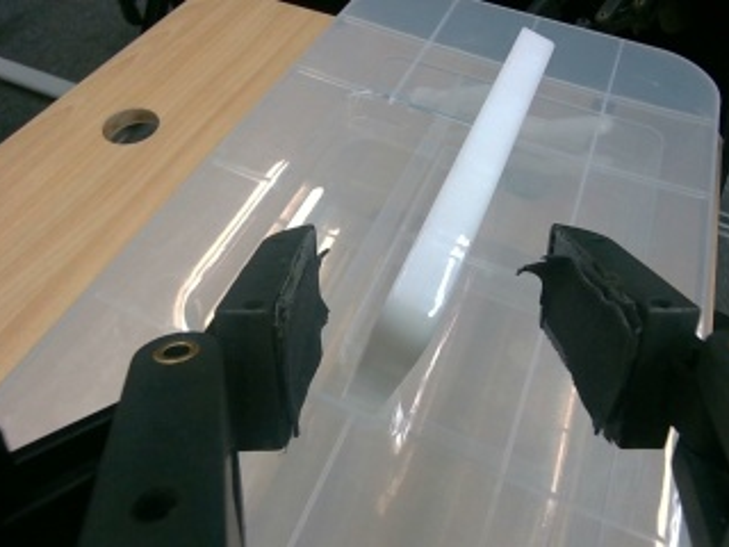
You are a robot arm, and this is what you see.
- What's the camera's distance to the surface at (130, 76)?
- 50.4 cm
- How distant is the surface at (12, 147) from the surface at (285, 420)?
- 48.6 cm
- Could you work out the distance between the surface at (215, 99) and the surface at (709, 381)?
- 49.7 cm
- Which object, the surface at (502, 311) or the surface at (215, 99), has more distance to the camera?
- The surface at (215, 99)
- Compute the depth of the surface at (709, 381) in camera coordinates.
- 6.6 cm
